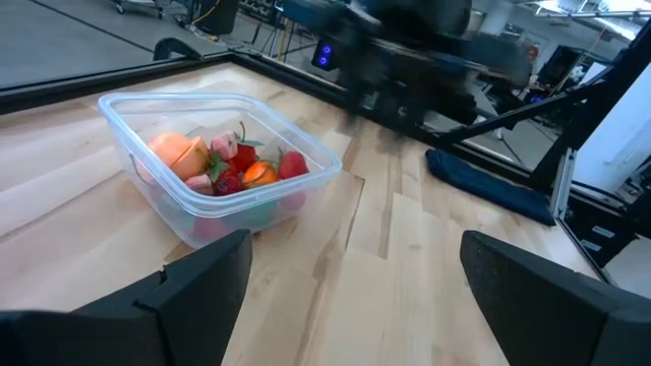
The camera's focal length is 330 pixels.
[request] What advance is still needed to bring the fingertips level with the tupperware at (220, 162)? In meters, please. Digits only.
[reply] 0.215
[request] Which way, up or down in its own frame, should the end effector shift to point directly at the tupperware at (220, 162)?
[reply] down
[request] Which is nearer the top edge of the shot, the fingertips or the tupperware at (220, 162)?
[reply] the tupperware at (220, 162)
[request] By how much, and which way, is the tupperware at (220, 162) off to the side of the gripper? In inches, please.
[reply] 4.6 to the left
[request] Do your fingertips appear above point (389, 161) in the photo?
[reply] no
